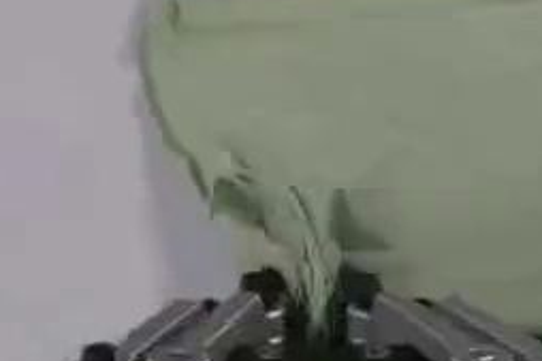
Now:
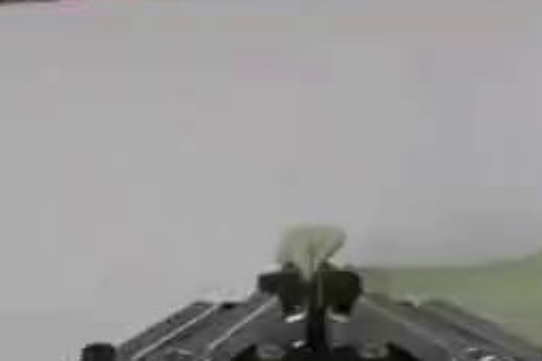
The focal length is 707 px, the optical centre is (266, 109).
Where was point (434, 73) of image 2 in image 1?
out of view
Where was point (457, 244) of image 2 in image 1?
[407, 66]
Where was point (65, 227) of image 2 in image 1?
[111, 52]
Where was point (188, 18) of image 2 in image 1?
out of view
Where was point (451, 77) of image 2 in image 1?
out of view
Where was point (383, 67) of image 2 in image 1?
out of view
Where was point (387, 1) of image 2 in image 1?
out of view
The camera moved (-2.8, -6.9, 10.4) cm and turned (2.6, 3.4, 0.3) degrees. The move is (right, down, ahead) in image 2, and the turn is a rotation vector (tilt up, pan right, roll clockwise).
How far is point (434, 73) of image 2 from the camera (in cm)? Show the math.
Same point in image 1: out of view, so can't triangulate
Estimated depth ~ 45.3 cm
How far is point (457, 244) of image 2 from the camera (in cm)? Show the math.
Same point in image 1: (407, 66)
Lens distortion: small
Without the rotation = (407, 66) rotated by (-2.6, -3.4, -0.3) degrees = (363, 98)
Parallax in y = 98 - 244 = -146 px
Pixels from centre = 98 - 109 = -11 px
Depth = (focal length * move down - pixels from centre * move ahead) / parallax = (707 * (-6.9) - (-11) * 10.4) / (-146) = (-4878.3 - (-114.4)) / (-146) = -4763.9 / (-146) = 32.6 cm
